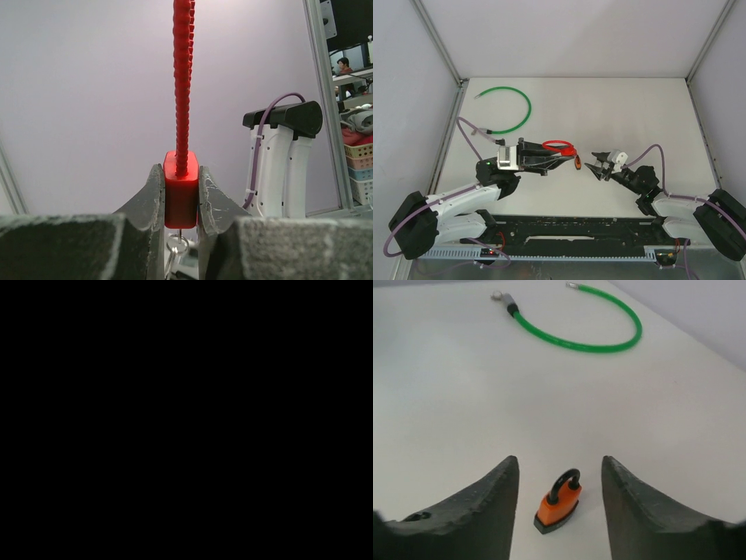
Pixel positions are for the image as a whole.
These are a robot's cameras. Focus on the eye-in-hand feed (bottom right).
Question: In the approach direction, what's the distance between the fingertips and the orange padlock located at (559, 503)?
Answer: 32 mm

